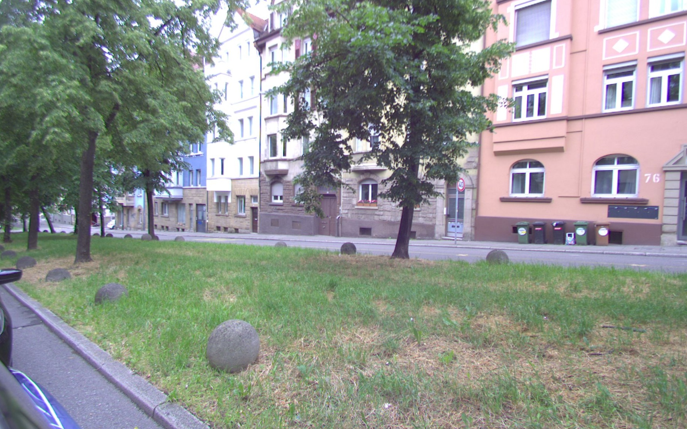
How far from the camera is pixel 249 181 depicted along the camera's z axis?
102 feet

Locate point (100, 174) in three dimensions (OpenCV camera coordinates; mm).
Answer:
(-15017, -2384, 23028)

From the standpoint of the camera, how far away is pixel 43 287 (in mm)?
7932

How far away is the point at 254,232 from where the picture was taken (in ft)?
101

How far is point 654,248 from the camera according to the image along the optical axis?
12652mm

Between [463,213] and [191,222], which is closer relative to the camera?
[463,213]

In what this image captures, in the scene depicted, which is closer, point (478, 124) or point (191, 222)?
point (478, 124)

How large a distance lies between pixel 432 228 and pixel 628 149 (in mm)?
8739

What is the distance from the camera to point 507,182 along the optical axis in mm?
17143

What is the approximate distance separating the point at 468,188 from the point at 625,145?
20.5 feet

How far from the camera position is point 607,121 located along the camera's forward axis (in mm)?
14578

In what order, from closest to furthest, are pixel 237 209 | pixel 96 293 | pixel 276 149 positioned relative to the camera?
1. pixel 96 293
2. pixel 276 149
3. pixel 237 209

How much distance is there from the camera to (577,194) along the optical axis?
1527cm

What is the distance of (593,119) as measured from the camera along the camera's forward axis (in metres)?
14.9

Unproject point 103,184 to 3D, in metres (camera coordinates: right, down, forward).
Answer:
(-14.81, -1.80, 23.00)

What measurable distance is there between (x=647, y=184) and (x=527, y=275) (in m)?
11.0

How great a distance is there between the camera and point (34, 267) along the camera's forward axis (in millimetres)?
11223

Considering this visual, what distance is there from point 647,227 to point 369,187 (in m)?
15.3

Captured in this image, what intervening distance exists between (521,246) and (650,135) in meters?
5.89

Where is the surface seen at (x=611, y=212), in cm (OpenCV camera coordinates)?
(1039, -7, 1453)

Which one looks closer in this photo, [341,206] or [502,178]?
[502,178]

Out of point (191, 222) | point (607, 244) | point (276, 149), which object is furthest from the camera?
point (191, 222)

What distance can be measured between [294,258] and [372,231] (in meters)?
13.1
